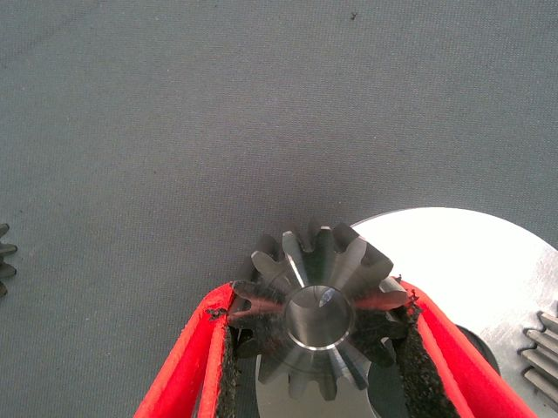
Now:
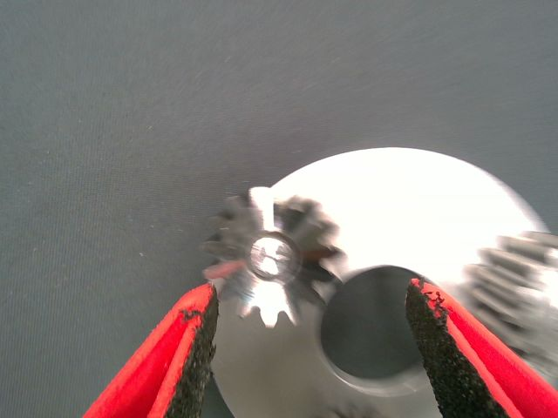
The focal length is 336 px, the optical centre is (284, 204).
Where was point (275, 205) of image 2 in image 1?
moved
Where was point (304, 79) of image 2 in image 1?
[355, 151]
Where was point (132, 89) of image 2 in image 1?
[195, 161]
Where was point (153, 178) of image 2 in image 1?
[214, 243]
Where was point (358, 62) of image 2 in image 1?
[405, 135]
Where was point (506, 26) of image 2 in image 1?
[543, 101]
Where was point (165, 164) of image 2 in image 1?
[225, 230]
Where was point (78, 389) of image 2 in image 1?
out of view
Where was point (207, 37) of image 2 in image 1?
[264, 114]
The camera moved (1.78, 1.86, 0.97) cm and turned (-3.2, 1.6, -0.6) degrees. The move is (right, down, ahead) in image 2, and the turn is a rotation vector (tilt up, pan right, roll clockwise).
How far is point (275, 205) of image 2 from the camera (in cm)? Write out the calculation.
In image 1: it moved, so can't triangulate
Estimated depth ~ 11.8 cm
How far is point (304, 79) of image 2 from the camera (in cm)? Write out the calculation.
In image 1: (355, 151)
Lens distortion: small
Without the rotation = (355, 151) rotated by (3.2, -1.6, 0.6) degrees = (347, 133)
Parallax in y = 133 - 79 = 54 px
Pixels from centre = 133 - 204 = -71 px
Depth = (focal length * move down - pixels from centre * move ahead) / parallax = (336 * 1.86 - (-71) * 0.97) / 54 = (624.96 - (-68.87)) / 54 = 693.83 / 54 = 12.8 cm
